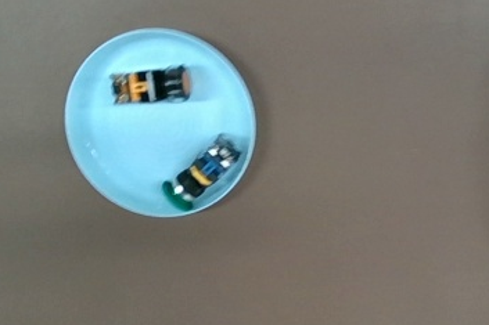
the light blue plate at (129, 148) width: 186 mm
